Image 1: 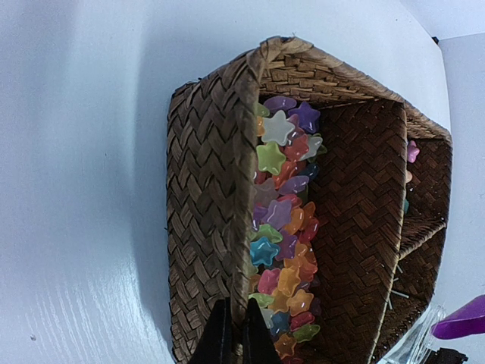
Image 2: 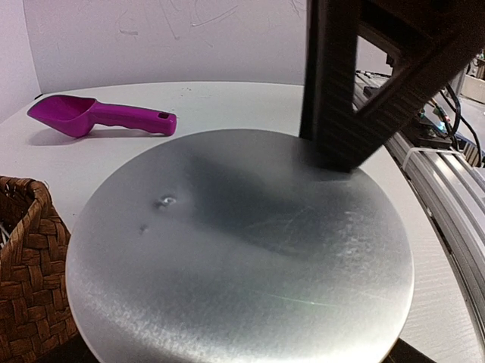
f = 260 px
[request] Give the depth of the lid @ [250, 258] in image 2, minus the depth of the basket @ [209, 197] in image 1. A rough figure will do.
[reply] -0.05 m.
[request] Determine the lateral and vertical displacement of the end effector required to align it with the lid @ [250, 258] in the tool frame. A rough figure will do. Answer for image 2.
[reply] 0.00 m right, 0.05 m up.
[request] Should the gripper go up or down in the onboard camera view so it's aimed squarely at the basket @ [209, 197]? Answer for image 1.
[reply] Up.
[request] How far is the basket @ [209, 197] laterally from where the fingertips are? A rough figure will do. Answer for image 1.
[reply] 0.01 m left.
